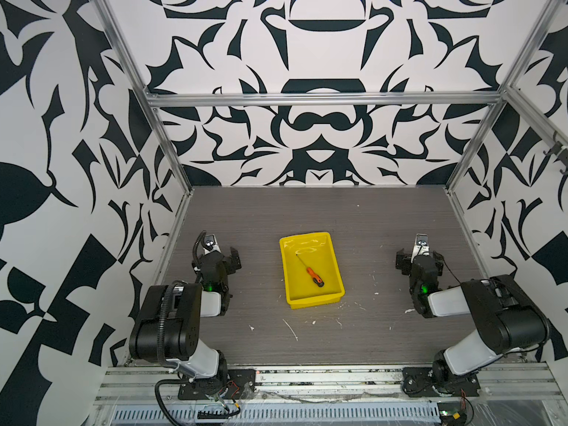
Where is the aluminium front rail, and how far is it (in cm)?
(533, 383), 76.5 cm
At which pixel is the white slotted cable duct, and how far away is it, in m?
(403, 412), 0.716 m
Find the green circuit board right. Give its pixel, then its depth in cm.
(452, 417), 71.3 cm
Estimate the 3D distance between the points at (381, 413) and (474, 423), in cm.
23.1
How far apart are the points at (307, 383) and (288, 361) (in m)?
0.078
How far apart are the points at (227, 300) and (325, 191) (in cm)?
67.1
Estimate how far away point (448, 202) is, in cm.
121.4
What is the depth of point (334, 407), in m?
0.723
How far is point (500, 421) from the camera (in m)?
0.700
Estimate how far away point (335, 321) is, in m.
0.868
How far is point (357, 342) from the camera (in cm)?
83.0
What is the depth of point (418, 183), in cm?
127.6
